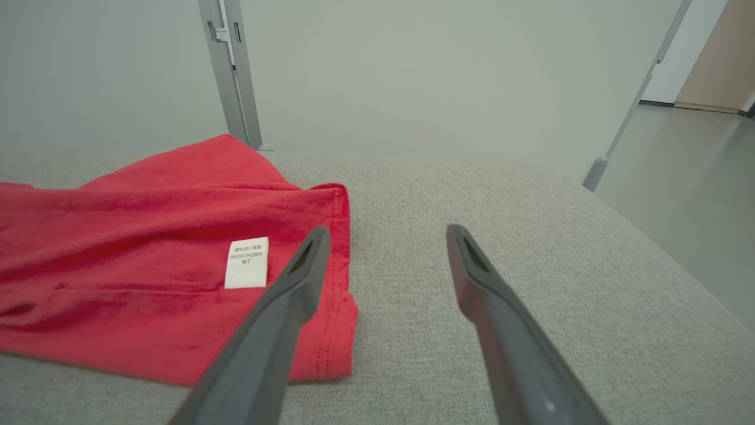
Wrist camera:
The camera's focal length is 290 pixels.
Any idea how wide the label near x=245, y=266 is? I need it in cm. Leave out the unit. 2.6
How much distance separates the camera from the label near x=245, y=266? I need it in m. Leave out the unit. 0.185
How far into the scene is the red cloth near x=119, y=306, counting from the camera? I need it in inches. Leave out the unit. 6.6
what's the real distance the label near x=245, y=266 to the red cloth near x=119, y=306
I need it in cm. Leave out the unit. 7.4
